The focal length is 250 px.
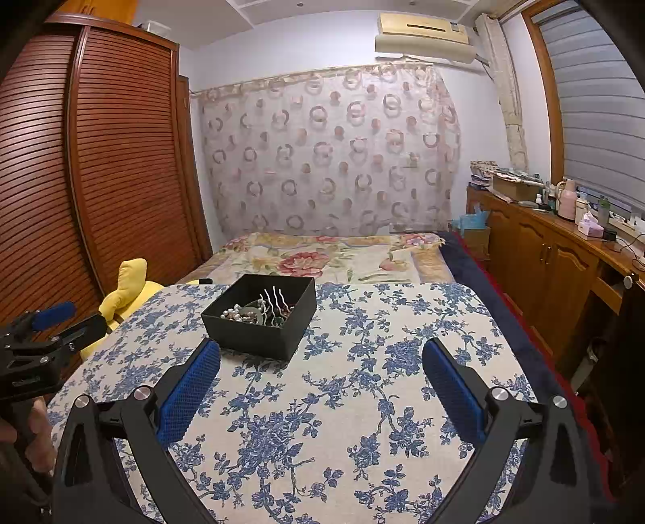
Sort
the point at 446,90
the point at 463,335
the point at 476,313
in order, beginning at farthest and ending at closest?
the point at 446,90 → the point at 476,313 → the point at 463,335

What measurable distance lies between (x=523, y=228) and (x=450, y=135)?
3.485 ft

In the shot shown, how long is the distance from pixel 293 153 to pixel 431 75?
1454 mm

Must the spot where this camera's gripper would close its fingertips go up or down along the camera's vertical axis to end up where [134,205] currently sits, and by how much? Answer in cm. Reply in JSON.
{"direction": "up", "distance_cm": 33.5}

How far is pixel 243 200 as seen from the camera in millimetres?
2184

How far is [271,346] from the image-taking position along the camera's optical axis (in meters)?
0.29

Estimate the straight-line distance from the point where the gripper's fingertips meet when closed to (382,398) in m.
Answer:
0.16

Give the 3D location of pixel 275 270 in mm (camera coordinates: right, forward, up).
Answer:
(-220, 1197, 9)

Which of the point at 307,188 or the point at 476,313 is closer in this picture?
the point at 476,313

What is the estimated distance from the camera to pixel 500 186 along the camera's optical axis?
1.37 metres

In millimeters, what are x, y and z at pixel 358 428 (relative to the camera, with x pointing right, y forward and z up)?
(36, 206, -153)

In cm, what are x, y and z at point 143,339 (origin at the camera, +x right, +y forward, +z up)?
(-31.6, 34.7, -11.9)

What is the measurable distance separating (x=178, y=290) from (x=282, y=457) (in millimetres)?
458

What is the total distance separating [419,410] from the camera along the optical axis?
21.3cm

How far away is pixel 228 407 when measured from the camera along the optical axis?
23.6 cm

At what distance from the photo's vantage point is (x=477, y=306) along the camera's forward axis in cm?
35.3

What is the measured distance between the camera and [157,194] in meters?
1.00

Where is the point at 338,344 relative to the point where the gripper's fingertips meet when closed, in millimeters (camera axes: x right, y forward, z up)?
(22, 194, -60)

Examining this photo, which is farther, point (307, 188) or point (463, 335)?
point (307, 188)

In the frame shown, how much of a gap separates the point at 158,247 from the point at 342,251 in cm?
97.0

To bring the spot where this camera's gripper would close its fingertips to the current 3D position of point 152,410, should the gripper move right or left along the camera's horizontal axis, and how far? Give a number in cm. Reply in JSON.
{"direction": "left", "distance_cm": 5.5}

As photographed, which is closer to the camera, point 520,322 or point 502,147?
point 520,322

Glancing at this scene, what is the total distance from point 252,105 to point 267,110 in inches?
6.37

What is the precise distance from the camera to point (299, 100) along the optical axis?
1744 millimetres

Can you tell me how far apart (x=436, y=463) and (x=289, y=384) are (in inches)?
7.24

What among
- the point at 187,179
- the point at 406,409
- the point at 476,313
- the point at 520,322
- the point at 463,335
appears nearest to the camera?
the point at 406,409

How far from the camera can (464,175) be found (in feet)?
6.09
